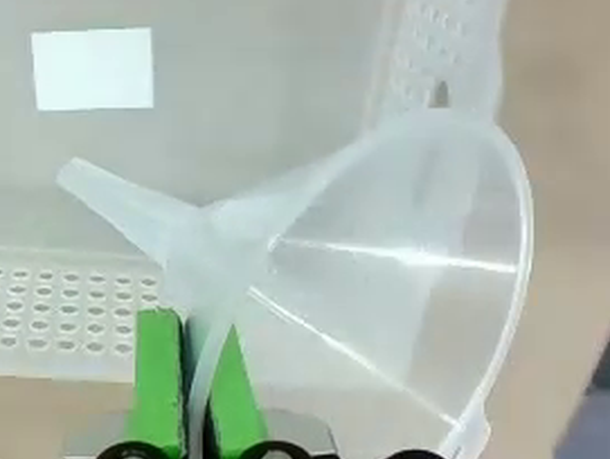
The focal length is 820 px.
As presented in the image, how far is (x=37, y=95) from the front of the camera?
332 millimetres

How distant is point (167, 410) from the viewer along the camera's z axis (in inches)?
4.71

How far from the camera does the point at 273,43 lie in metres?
0.342

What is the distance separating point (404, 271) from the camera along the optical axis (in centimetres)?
18.8

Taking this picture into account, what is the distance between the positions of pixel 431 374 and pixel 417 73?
0.555 ft

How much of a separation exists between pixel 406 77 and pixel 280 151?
0.219 ft

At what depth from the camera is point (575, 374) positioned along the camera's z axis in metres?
0.486

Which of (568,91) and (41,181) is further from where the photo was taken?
(568,91)

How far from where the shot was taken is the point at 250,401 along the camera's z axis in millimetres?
125

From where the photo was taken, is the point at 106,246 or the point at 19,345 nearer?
the point at 19,345

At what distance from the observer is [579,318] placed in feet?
1.516

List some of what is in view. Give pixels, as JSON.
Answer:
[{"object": "clear funnel", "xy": [408, 257]}]

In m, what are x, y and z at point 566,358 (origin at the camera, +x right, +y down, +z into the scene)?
(0.159, 0.079, 0.476)

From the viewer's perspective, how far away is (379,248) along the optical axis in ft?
0.609

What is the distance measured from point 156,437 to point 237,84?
25.3 cm

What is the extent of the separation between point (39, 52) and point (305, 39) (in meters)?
0.113

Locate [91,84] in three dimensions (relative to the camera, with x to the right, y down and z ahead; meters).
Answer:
(-0.090, -0.061, 0.334)

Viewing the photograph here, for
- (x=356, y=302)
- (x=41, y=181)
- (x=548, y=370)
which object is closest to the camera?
(x=356, y=302)
